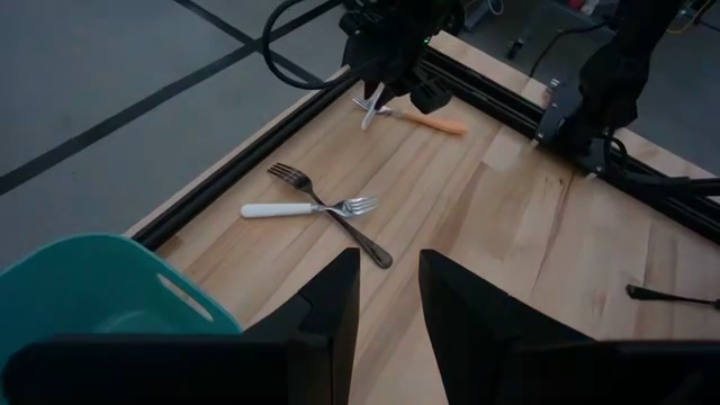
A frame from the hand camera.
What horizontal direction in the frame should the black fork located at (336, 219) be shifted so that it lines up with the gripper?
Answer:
right
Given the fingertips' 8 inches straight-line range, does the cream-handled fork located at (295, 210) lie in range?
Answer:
nope
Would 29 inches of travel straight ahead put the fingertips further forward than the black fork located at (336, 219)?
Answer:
yep
